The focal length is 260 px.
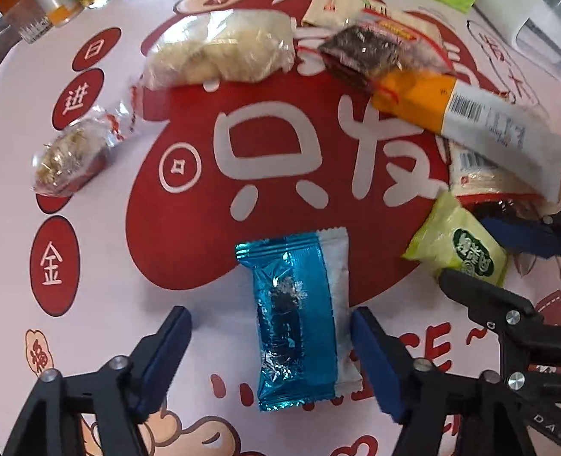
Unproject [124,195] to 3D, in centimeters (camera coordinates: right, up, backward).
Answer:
(-8.7, 1.9, -12.9)

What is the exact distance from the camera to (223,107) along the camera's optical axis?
14.2cm

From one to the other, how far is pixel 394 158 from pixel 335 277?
3.13 inches

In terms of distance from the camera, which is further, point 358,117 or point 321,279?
point 358,117

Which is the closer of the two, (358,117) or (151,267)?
(151,267)

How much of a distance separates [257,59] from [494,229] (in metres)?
0.16

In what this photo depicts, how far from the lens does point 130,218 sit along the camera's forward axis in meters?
0.13

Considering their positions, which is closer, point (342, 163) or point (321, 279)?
point (321, 279)

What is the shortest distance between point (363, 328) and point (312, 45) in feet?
0.59

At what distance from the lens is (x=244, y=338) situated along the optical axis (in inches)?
4.62

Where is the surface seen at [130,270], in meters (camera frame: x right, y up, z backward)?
(-0.079, -0.022, -0.122)

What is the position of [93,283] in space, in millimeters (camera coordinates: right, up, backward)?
(-105, -30, -119)

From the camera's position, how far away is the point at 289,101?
0.472 feet

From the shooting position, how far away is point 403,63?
0.12 m

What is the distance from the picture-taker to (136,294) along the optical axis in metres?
0.12

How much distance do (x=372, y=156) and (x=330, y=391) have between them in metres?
0.12

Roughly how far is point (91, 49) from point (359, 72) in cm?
23.9

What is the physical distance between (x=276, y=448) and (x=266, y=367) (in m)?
0.06

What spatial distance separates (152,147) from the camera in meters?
0.14

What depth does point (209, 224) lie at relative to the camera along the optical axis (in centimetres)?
12.8

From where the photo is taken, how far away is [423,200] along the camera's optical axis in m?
0.14
